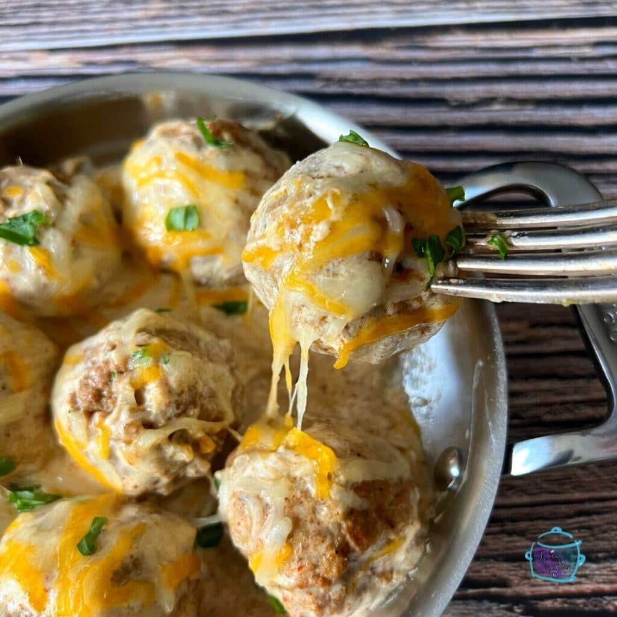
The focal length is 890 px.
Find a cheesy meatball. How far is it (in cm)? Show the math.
Location: (350, 255)
Edge pixels: (335, 366), (370, 147)
Apparent size = √((370 − 335)² + (366 − 147)²) = 222 px
Actual size ≈ 4.1 cm
Depth = focal length × actual size ÷ apparent size = 890 × 4.1 ÷ 222 = 16.4 cm
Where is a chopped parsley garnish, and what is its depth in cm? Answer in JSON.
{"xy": [438, 249], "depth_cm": 16.9}
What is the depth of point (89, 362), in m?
0.193
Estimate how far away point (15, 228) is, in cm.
19.8
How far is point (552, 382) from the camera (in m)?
0.230
